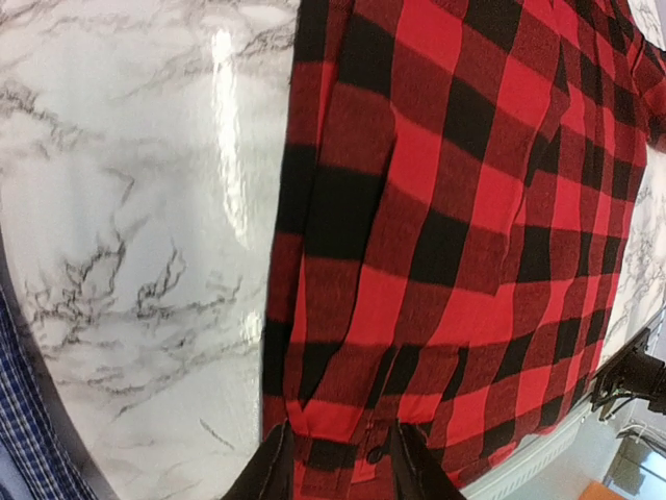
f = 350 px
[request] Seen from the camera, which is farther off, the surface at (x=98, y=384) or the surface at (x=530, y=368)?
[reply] the surface at (x=530, y=368)
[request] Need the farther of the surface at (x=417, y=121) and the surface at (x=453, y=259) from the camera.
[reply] the surface at (x=453, y=259)
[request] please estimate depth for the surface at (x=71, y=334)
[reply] about 12.6 centimeters
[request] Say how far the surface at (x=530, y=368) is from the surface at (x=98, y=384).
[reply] about 29.7 centimeters
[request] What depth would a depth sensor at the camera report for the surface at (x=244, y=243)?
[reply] about 15.2 centimeters
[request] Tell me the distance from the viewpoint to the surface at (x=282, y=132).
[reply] about 14.8 centimeters
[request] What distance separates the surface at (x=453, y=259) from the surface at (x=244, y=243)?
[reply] about 11.1 centimeters
